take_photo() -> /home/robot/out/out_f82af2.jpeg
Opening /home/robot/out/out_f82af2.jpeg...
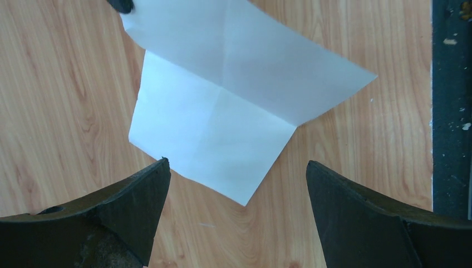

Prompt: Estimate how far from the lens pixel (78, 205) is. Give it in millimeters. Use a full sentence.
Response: The distance from the camera to pixel (78, 205) is 79 millimeters.

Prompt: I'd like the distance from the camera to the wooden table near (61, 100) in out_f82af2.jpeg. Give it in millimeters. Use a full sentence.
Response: From where the picture was taken, the wooden table near (61, 100) in out_f82af2.jpeg is about 318 millimeters away.

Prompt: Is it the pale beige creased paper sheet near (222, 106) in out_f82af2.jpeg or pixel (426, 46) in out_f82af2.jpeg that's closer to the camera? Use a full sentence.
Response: Comparing the pale beige creased paper sheet near (222, 106) in out_f82af2.jpeg with pixel (426, 46) in out_f82af2.jpeg, the nearer to the camera is pixel (426, 46) in out_f82af2.jpeg.

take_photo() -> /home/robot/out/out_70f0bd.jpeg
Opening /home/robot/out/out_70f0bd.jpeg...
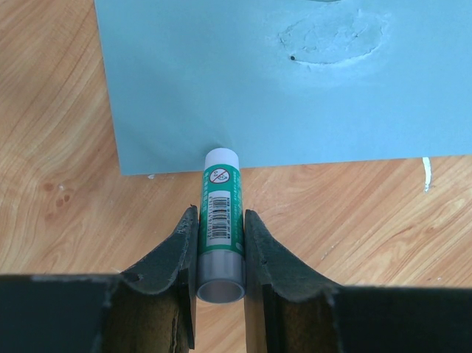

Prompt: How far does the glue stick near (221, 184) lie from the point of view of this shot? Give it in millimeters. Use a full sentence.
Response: The glue stick near (221, 184) sits 143 millimeters from the camera.

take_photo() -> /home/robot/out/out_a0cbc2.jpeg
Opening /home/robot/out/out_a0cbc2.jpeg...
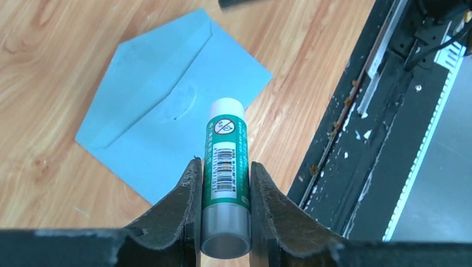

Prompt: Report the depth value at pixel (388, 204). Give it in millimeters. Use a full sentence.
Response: Measured from the camera, pixel (388, 204) is 447 millimeters away.

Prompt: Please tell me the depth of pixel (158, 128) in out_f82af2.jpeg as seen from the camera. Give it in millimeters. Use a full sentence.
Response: The depth of pixel (158, 128) in out_f82af2.jpeg is 266 millimeters.

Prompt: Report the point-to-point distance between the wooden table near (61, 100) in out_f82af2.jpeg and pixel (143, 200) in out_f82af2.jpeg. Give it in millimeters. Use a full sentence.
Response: Measured point to point, the wooden table near (61, 100) in out_f82af2.jpeg and pixel (143, 200) in out_f82af2.jpeg are 296 millimeters apart.

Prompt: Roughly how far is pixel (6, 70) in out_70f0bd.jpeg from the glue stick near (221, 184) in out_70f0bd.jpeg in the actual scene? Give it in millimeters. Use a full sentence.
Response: As the crow flies, pixel (6, 70) in out_70f0bd.jpeg to the glue stick near (221, 184) in out_70f0bd.jpeg is 122 millimeters.

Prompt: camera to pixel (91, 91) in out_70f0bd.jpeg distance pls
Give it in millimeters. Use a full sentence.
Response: Looking through the camera, pixel (91, 91) in out_70f0bd.jpeg is about 161 millimeters away.

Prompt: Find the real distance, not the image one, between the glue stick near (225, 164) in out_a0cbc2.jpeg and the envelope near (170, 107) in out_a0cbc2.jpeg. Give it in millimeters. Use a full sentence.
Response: Between the glue stick near (225, 164) in out_a0cbc2.jpeg and the envelope near (170, 107) in out_a0cbc2.jpeg, the distance is 279 millimeters.

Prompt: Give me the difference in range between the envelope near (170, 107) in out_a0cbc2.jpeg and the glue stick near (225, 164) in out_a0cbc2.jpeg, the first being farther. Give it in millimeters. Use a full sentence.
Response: Taking the glue stick near (225, 164) in out_a0cbc2.jpeg as the reference, the envelope near (170, 107) in out_a0cbc2.jpeg is farther away by 265 millimeters.

